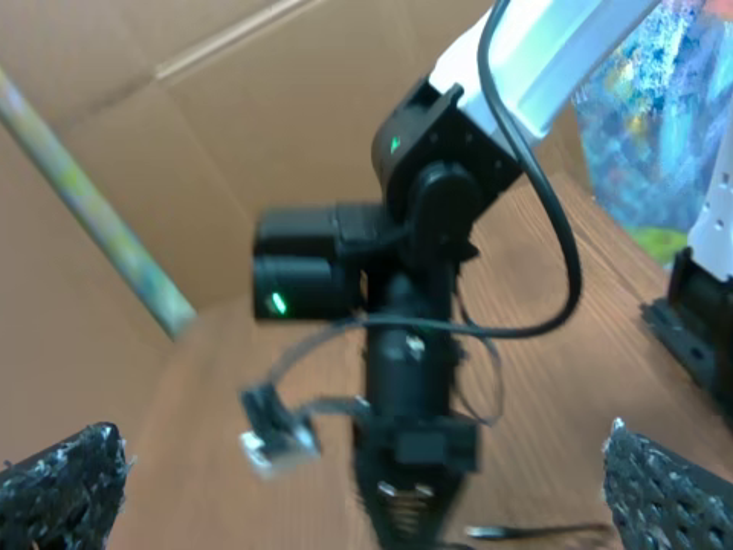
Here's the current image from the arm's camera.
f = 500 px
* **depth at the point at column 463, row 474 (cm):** 27
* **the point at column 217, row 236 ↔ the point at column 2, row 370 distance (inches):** 16
